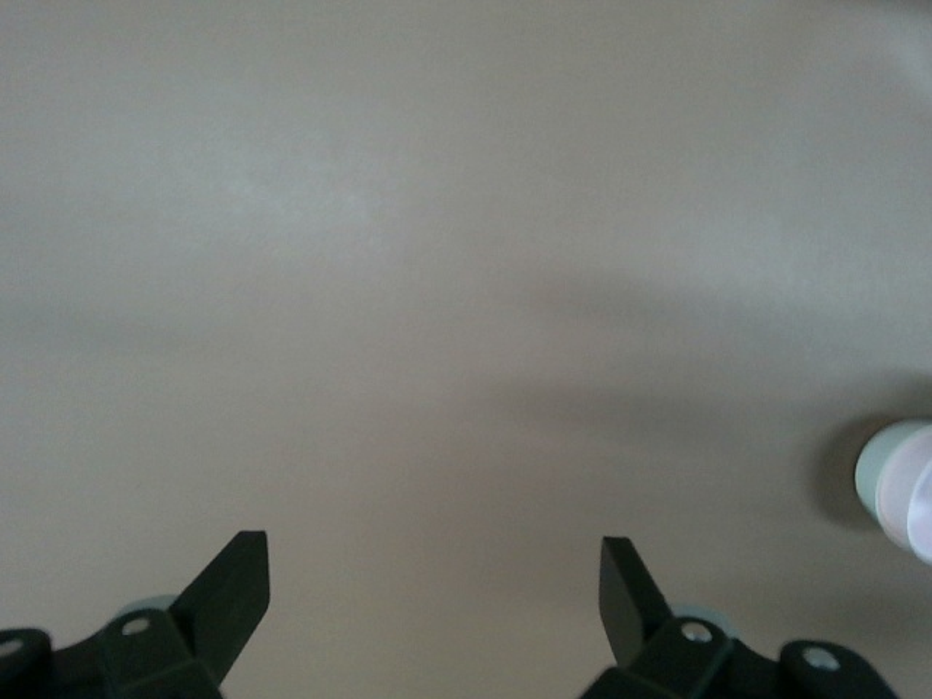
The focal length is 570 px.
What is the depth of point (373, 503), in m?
0.525
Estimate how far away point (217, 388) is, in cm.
50.7
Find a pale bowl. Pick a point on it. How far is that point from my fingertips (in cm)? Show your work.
Where the fingertips would meet: at (435, 569), depth ≈ 16.4 cm
Pale bowl: at (899, 488), depth ≈ 47.5 cm
Ahead = object depth - fingertip depth = 47.5 - 16.4 = 31.1 cm
Right of the fingertips ≈ 37.4 cm
Down from the fingertips ≈ 5.0 cm
Straight-line distance = √(ahead² + right² + down²) = √(31.1² + 37.4² + 5.0²) = 48.9 cm
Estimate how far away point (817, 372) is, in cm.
51.0
